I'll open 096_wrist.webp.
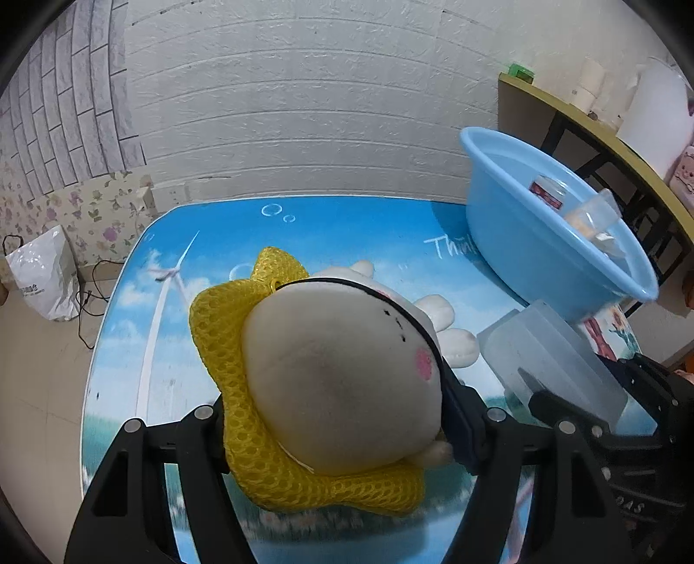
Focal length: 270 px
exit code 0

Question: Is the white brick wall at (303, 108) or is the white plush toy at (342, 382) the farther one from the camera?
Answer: the white brick wall

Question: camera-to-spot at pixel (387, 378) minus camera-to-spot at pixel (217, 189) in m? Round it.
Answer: about -0.54 m

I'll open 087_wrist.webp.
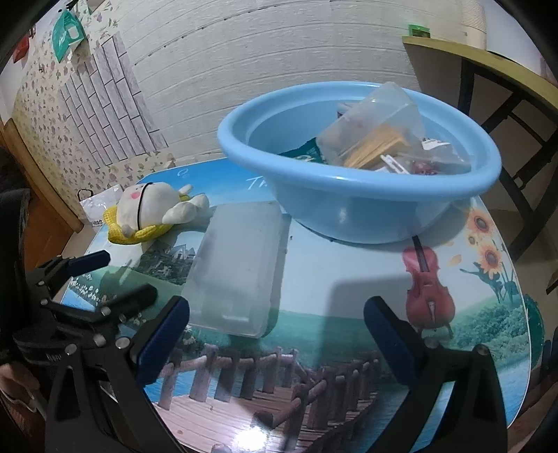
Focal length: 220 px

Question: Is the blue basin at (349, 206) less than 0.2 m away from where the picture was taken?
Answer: yep

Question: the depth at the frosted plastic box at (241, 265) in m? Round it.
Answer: about 0.17 m

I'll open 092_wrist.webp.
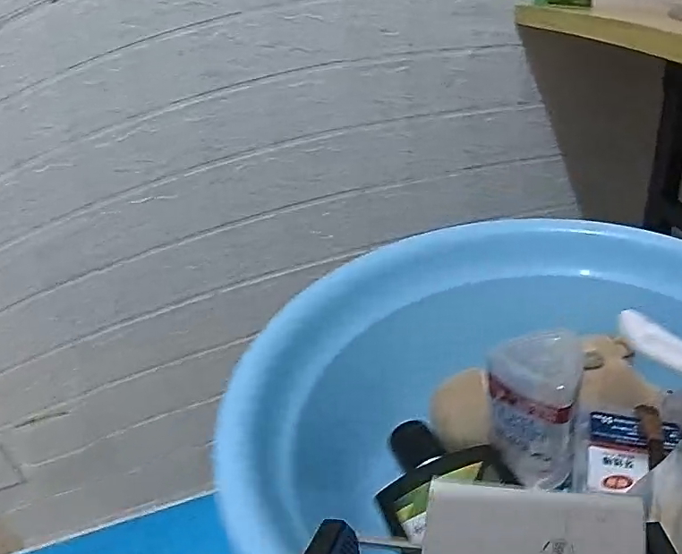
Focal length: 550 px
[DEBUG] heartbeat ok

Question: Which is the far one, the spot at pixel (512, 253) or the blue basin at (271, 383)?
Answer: the spot at pixel (512, 253)

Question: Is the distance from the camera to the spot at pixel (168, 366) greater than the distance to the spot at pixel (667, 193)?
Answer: yep

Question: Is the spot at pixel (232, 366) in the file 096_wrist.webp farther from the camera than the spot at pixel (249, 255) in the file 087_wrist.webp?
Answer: nope

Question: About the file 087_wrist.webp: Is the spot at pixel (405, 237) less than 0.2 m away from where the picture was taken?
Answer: yep

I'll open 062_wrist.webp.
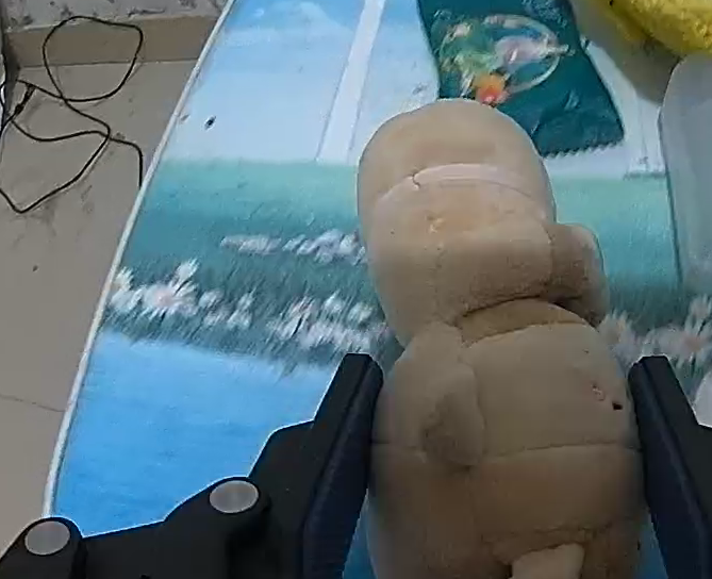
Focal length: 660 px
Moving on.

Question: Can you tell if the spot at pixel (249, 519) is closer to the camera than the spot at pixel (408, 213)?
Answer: yep

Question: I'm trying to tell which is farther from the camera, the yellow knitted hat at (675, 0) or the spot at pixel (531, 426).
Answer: the yellow knitted hat at (675, 0)

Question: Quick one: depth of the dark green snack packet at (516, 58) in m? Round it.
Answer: about 0.18 m

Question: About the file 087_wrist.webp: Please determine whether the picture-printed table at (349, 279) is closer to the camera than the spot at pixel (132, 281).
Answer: yep

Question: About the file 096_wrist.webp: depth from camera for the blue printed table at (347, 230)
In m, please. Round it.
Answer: about 0.23 m

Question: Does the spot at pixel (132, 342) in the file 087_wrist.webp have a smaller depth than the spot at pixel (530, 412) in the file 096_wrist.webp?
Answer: yep

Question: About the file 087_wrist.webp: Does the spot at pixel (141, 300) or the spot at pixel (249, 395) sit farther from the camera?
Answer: the spot at pixel (141, 300)

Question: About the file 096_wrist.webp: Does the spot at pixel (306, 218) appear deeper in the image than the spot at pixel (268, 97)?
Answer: nope

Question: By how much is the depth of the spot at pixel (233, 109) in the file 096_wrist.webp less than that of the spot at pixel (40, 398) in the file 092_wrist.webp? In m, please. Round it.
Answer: 0.20 m

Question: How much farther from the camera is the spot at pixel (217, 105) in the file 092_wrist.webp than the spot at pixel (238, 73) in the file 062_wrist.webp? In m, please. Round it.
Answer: 0.35 m

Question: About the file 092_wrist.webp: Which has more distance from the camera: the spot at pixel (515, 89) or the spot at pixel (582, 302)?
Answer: the spot at pixel (515, 89)

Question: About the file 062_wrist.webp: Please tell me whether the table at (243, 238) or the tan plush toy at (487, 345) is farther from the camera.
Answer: the table

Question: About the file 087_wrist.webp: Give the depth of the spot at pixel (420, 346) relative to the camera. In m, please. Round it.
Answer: about 0.06 m

